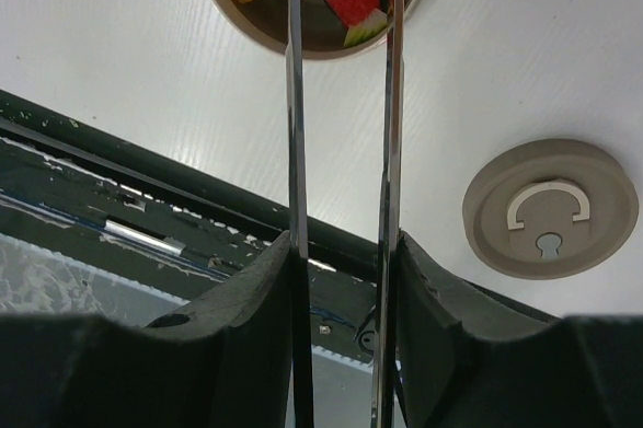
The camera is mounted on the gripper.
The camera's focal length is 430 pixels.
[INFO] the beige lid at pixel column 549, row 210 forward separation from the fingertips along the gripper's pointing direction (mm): 93
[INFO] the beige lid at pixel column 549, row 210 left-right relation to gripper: right
